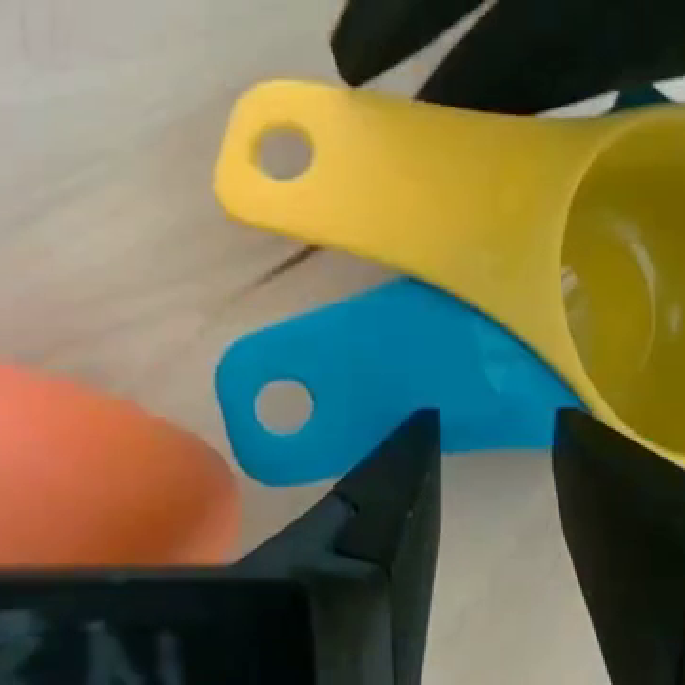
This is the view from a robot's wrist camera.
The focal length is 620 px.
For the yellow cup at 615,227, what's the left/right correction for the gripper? Right 3.9 cm
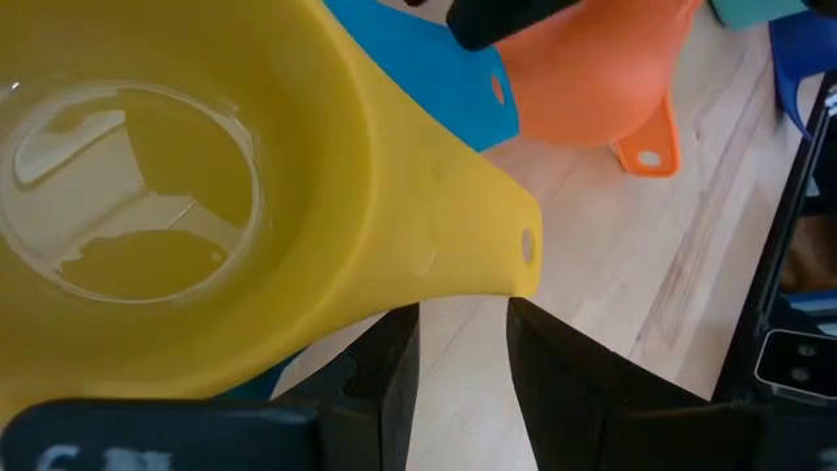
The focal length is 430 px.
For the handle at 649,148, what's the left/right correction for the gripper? Right 10.0 cm
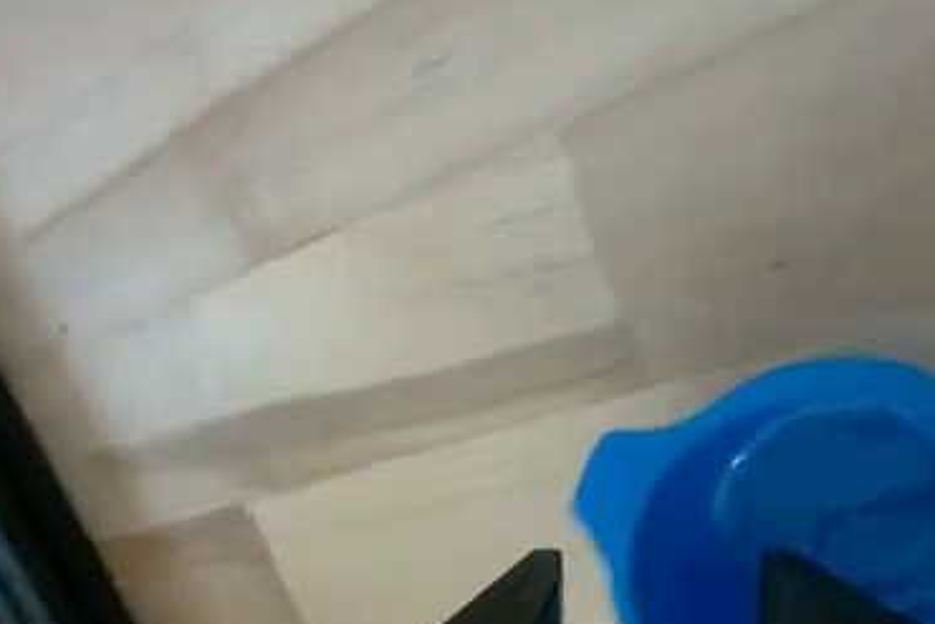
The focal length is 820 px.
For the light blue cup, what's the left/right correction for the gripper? Right 3.3 cm
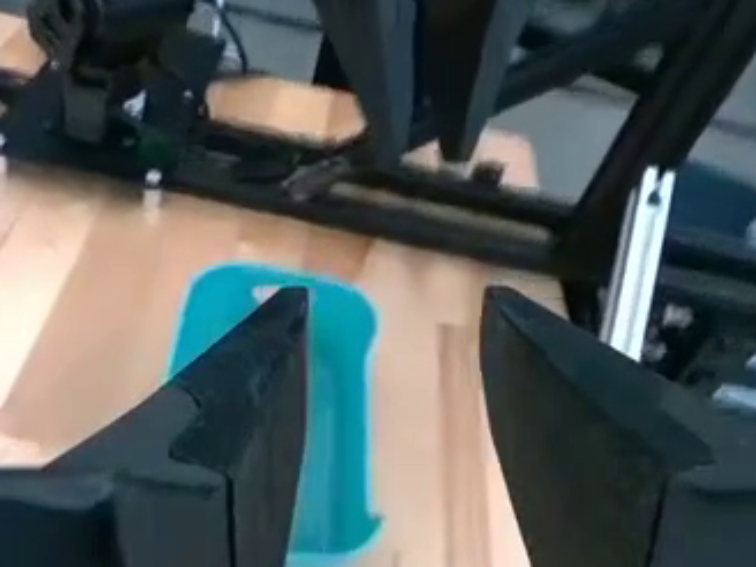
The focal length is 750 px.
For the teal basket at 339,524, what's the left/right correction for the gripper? Left 0.2 cm
